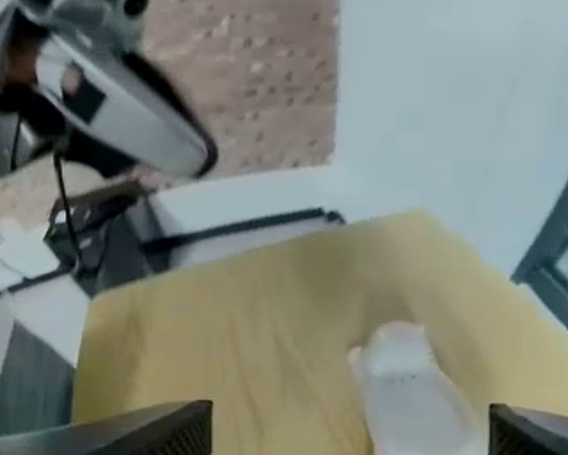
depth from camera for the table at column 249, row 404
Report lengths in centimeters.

24.7 centimeters.

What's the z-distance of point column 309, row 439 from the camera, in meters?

0.208 meters.

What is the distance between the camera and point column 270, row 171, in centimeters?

154.8 centimeters.

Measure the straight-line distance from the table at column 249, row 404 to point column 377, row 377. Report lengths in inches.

5.4 inches.

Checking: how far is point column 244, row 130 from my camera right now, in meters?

1.398 meters.

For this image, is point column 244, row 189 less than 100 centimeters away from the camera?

No.

